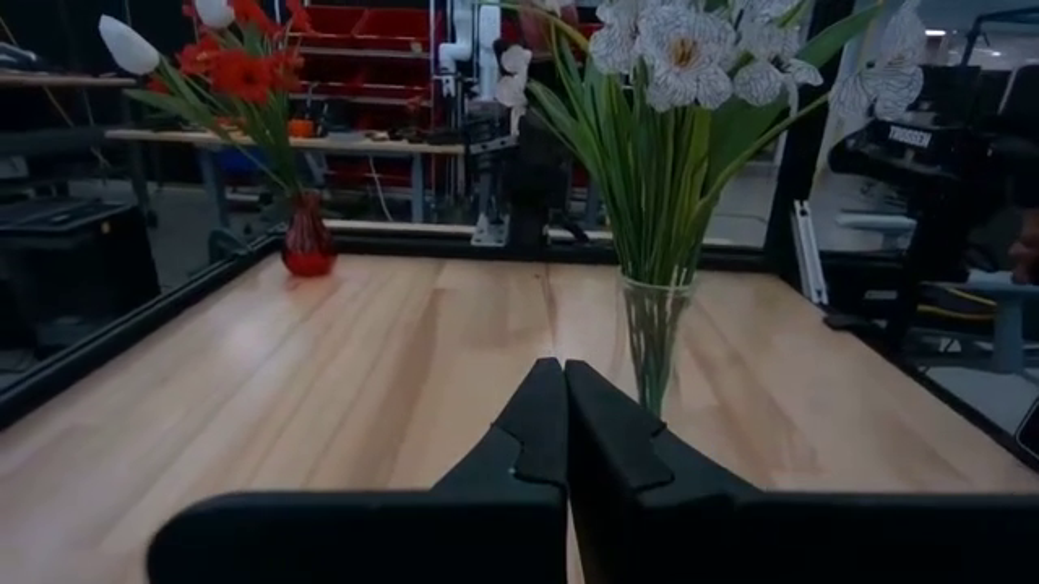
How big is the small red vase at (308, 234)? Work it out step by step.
True size ≈ 10.4 cm
Edge pixels: (308, 193), (308, 276)
Size in pixels = 276 − 193 = 83 px
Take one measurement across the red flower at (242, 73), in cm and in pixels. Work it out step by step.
True size ≈ 4.2 cm
Edge pixels: (236, 95), (248, 55)
Size in pixels = √((248 − 236)² + (95 − 55)²) = 42 px
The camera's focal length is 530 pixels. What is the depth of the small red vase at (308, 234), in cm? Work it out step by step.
Depth = focal length × true size ÷ size in pixels = 530 × 10.4 ÷ 83 = 66.4 cm
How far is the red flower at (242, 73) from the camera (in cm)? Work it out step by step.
Depth = focal length × true size ÷ size in pixels = 530 × 4.2 ÷ 42 = 53.0 cm
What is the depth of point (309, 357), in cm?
47.8
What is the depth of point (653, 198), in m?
0.252
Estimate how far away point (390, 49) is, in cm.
407.0
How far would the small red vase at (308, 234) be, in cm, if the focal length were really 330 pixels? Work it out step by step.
Depth = focal length × true size ÷ size in pixels = 330 × 10.4 ÷ 83 = 41.3 cm
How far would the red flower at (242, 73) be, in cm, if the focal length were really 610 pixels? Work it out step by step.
Depth = focal length × true size ÷ size in pixels = 610 × 4.2 ÷ 42 = 61.0 cm
